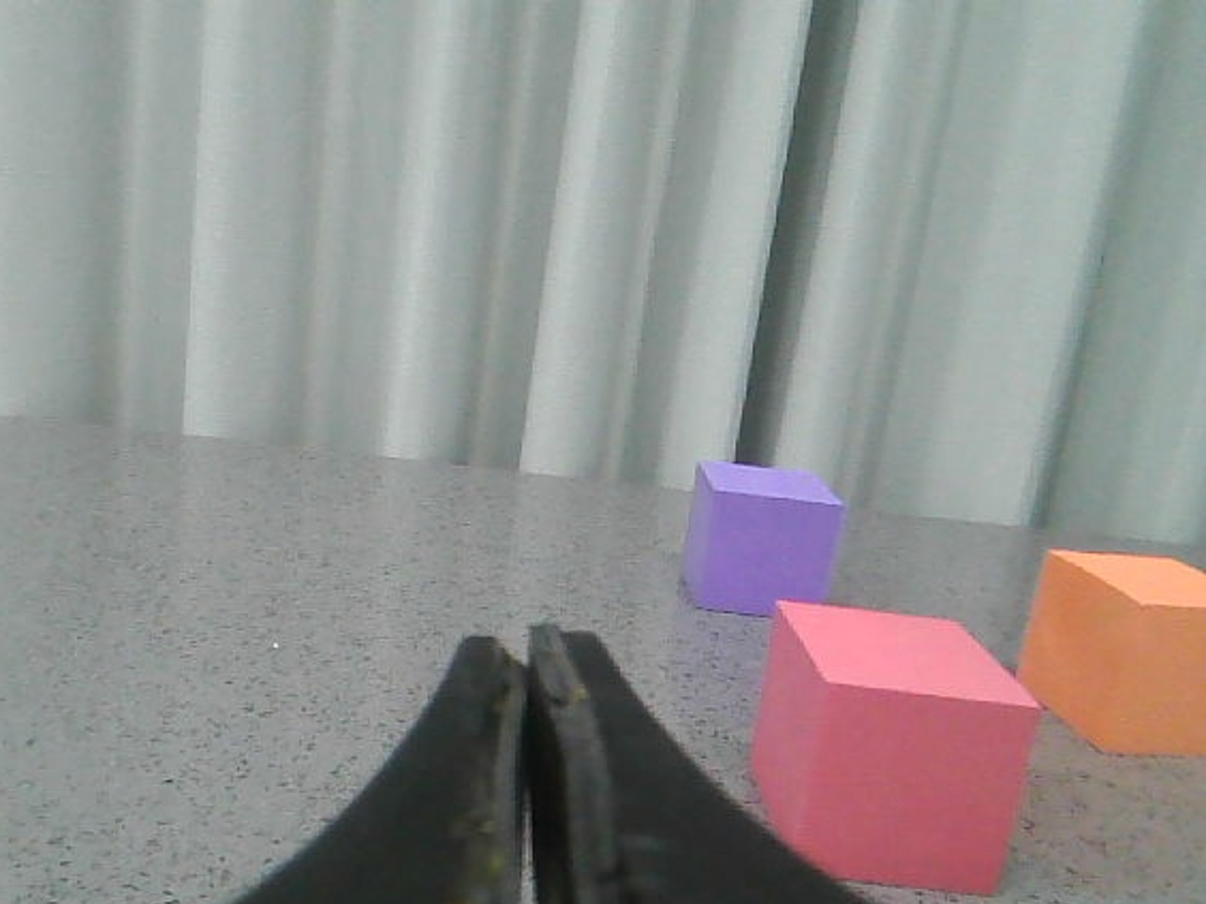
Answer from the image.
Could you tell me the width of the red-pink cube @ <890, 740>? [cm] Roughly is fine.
That'd be about 8 centimeters.

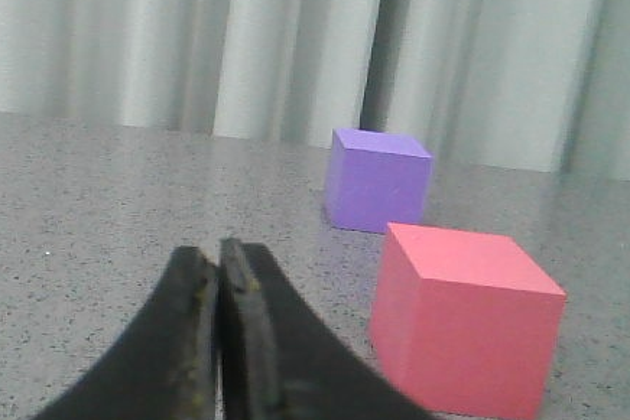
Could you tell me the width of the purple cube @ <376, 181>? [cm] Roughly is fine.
That'd be about 7 centimeters.

